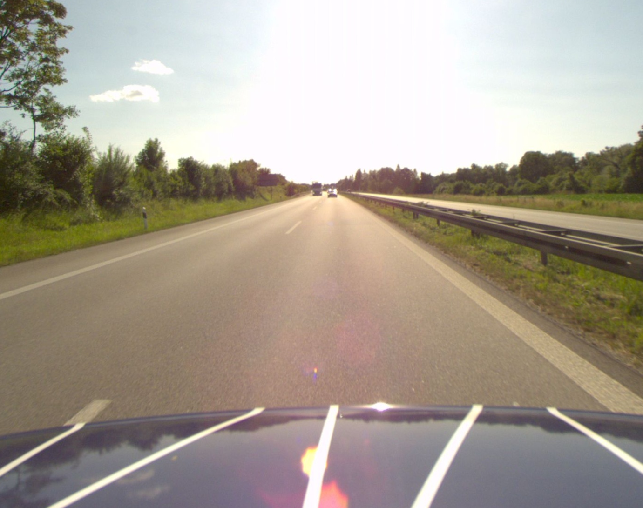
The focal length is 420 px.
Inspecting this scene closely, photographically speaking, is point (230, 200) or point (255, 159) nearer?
point (230, 200)

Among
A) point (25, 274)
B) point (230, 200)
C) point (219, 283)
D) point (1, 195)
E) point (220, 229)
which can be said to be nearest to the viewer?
point (219, 283)

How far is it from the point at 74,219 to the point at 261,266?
1381 centimetres

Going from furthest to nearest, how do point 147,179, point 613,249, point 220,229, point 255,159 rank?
point 255,159
point 147,179
point 220,229
point 613,249

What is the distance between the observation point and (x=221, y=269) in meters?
9.43

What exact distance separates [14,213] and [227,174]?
31690 millimetres

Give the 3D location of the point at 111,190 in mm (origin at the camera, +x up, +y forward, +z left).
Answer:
(3637, 23738, 11689)

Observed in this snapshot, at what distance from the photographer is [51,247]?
14.8 m

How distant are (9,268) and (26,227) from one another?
19.7ft

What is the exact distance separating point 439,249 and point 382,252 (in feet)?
4.73

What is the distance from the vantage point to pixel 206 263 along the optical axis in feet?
33.7

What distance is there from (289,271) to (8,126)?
14.2m

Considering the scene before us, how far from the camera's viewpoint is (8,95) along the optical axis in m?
16.8

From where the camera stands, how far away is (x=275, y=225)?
779 inches

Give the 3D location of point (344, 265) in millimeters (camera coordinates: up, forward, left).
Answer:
(-192, 9286, -504)

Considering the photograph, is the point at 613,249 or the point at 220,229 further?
the point at 220,229

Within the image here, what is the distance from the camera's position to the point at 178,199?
33.0 metres

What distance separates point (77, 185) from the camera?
64.8ft

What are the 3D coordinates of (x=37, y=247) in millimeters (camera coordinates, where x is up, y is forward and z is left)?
(304, 14839, 9664)

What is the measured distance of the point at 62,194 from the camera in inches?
713

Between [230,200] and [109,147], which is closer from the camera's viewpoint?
[109,147]

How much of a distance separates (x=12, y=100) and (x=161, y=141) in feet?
68.8

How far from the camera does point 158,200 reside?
95.9ft
